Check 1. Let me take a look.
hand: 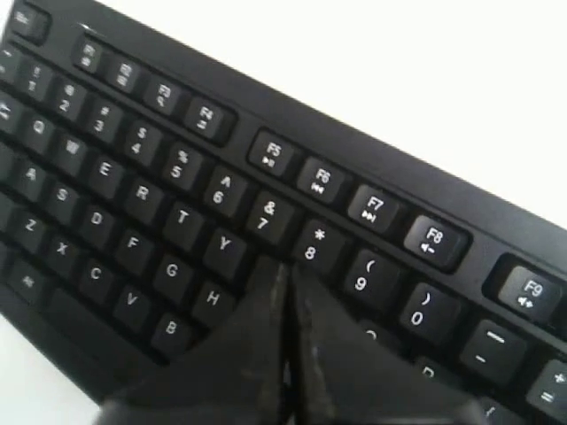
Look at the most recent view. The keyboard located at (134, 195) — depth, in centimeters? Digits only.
16.8
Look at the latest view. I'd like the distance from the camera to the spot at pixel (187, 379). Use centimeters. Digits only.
6.1
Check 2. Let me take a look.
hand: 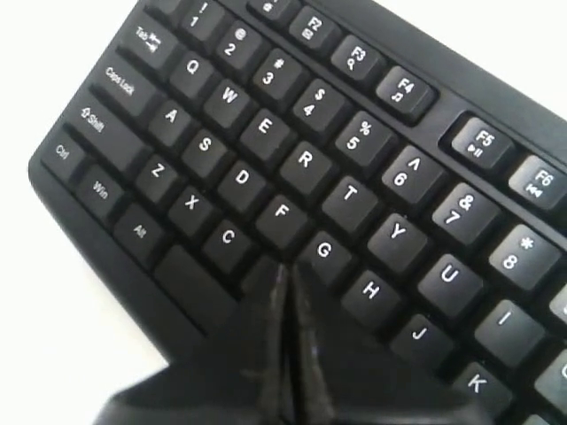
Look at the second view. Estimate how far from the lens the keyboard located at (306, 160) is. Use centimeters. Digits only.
14.8
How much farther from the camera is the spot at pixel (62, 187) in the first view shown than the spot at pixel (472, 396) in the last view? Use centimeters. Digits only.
5.4
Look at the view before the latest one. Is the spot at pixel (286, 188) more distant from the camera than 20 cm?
no
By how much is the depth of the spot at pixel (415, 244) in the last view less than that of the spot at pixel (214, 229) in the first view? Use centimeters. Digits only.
2.2
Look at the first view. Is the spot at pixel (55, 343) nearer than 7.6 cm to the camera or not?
no
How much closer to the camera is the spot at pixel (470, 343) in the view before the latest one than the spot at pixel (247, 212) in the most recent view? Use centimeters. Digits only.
2.6
